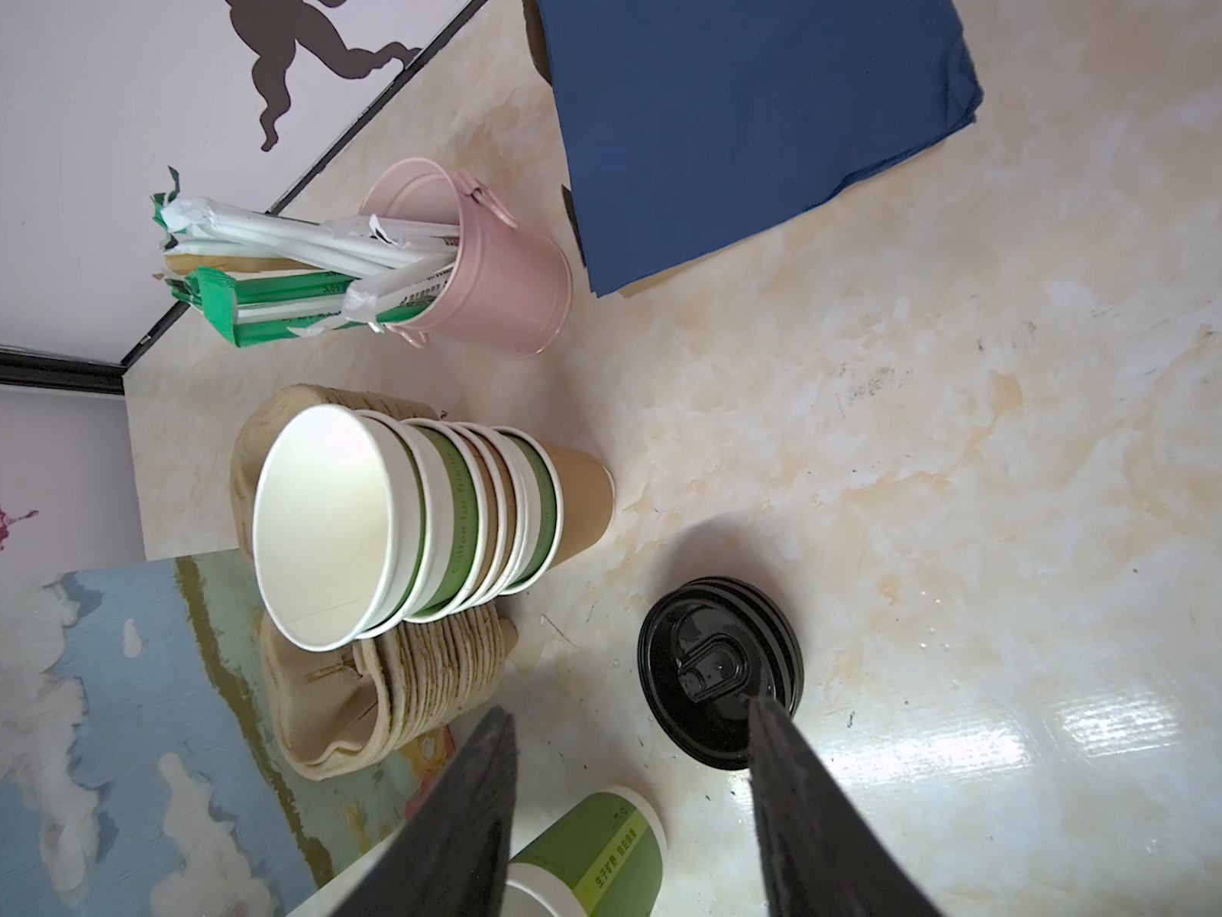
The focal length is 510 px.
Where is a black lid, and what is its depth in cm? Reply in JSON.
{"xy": [719, 654], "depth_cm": 29.7}
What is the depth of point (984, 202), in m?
0.281
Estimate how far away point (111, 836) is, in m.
0.270
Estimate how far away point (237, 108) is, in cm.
49.6
